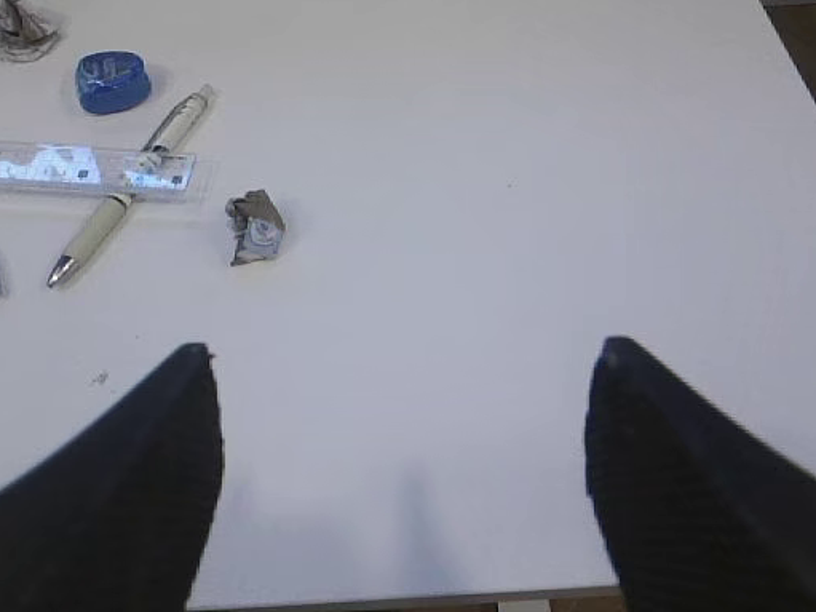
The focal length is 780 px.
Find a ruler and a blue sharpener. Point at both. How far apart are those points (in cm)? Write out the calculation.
Ruler: pixel (58, 168), depth ≈ 41.7 cm
Blue sharpener: pixel (110, 77), depth ≈ 45.2 cm
Gap in the image plane ≈ 5.6 cm
Depth gap = 45.2 - 41.7 = 3.5 cm
Distance = √(gap in the image plane² + depth gap²) = √(5.6² + 3.5²) = 6.6 cm
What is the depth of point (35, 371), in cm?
35.8
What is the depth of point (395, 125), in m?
0.454
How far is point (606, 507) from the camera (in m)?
0.112
